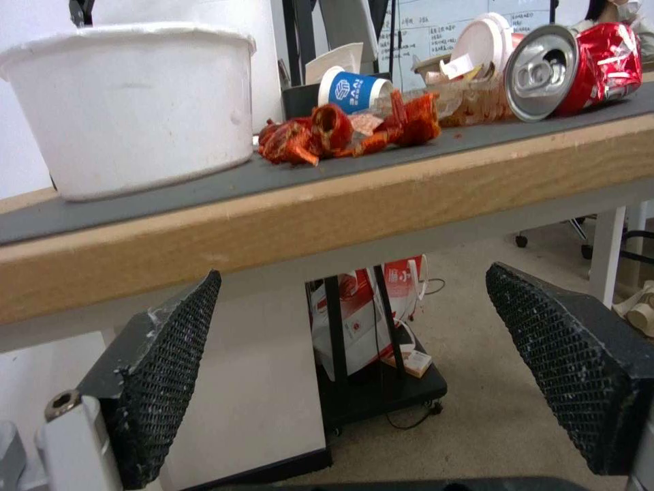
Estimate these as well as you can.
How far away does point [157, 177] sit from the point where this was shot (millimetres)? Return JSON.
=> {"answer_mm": 235}
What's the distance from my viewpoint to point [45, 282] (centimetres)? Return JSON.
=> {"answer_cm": 10.3}
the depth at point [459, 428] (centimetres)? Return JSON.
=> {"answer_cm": 108.8}
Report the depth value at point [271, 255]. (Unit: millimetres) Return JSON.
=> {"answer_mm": 111}
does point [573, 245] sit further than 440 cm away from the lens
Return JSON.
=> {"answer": false}
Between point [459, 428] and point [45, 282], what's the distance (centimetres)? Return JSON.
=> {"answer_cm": 119.6}
